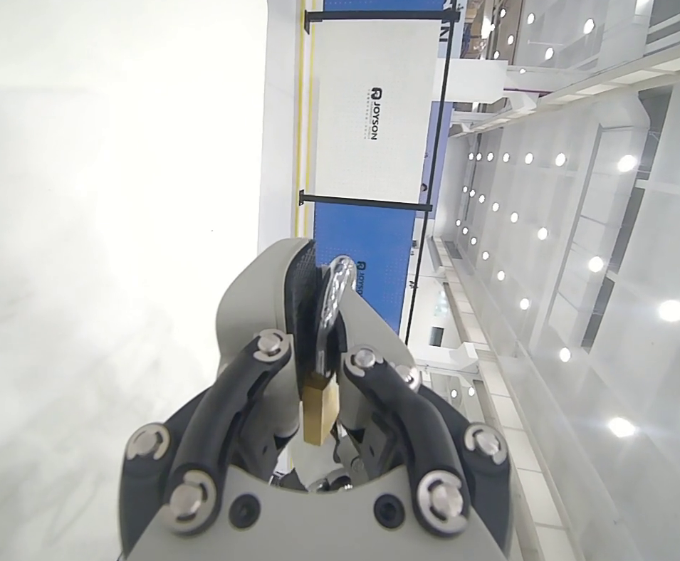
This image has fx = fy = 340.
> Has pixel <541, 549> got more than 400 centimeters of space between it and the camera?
Yes
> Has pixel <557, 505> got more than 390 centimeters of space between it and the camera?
Yes
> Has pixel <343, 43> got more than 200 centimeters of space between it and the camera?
Yes
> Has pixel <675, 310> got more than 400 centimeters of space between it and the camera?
Yes
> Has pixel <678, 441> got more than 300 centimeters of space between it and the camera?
Yes
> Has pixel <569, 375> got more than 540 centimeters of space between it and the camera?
Yes
